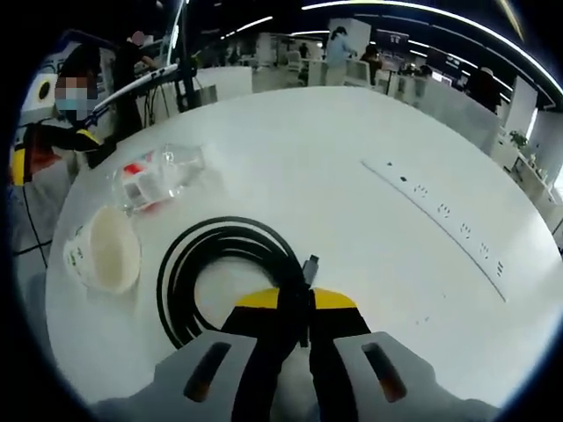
depth to the surface at (276, 48) ... 148.6 in
depth reading for the surface at (338, 188) ... 7.9 in
sensor-to-surface at (220, 271) distance ... 5.2 in
